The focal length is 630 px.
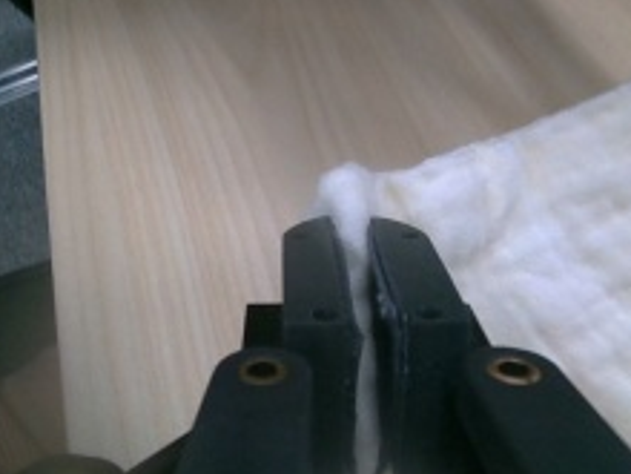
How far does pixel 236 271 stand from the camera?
161 mm

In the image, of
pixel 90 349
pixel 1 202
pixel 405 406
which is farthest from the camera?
pixel 1 202

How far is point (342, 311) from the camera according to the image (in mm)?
77

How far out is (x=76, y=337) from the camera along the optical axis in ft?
0.523

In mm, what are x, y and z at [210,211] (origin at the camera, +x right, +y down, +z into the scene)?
(-29, -7, 173)

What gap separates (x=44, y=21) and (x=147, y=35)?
0.153ft

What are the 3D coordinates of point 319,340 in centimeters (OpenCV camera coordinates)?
(0.0, 1.2, 7.5)

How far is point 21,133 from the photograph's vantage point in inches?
44.74

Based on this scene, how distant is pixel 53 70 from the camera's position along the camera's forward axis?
0.215m

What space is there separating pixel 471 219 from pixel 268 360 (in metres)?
0.076

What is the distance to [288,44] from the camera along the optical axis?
201mm

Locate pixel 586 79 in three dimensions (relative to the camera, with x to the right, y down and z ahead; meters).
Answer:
(0.075, -0.044, 0.174)

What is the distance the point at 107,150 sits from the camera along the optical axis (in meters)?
0.191

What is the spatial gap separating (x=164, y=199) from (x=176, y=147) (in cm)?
1.9

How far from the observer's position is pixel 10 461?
0.231 metres

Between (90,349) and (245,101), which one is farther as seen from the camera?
(245,101)

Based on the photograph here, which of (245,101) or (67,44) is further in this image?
(67,44)

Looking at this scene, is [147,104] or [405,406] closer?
[405,406]

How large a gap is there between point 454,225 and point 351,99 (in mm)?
67

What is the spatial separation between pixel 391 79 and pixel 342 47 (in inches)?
0.85

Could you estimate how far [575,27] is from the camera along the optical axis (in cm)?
18.5

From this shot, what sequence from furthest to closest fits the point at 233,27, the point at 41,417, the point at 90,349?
the point at 41,417
the point at 233,27
the point at 90,349

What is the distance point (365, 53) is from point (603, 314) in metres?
0.114
